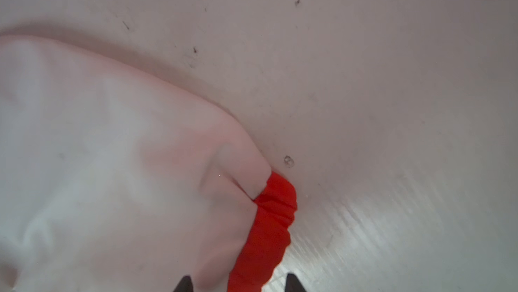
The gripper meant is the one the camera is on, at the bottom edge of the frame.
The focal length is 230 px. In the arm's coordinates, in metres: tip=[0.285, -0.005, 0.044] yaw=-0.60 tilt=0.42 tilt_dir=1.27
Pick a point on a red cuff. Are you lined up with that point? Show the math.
Red cuff: pixel (261, 246)
Going straight down, the gripper lands at: (249, 263)
Gap right in the image ≈ 0.005 m
Gap up in the image ≈ 0.007 m
Image right, in the arm's axes = (cos(yaw), sin(yaw)) = (cos(-0.60), sin(-0.60)) = (0.825, -0.565)
Image up, in the arm's axes = (-sin(yaw), cos(yaw)) = (0.565, 0.825)
Move = gap right × image right + gap up × image up = 0.005 × (0.825, -0.565) + 0.007 × (0.565, 0.825) = (0.008, 0.003) m
New position = tip + move = (0.285, -0.005) + (0.008, 0.003) = (0.293, -0.002) m
Distance to move = √(0.008² + 0.003²) = 0.009 m
Lined up (within 0.02 m)? 0.009 < 0.02, so yes
